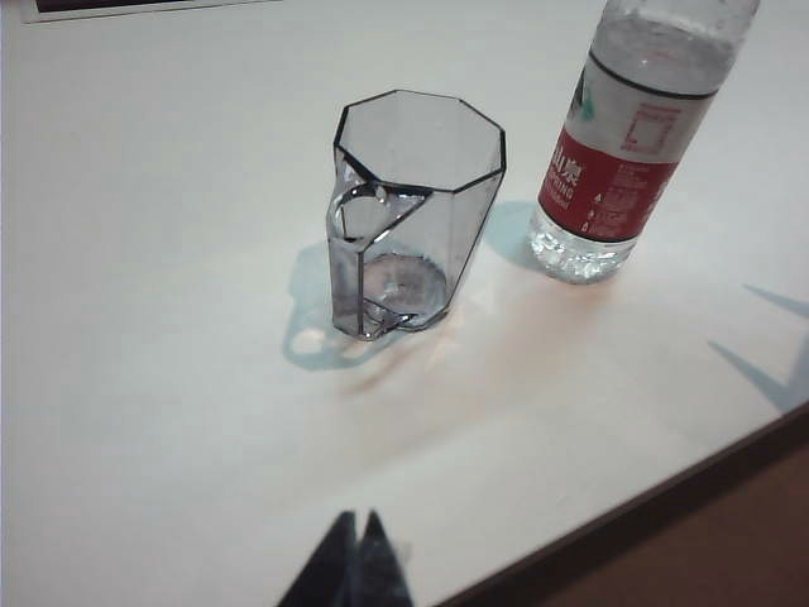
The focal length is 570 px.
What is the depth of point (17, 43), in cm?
46.8
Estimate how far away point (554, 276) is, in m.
0.36
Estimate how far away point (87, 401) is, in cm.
27.0
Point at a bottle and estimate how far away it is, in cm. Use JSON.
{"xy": [661, 57], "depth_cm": 25.9}
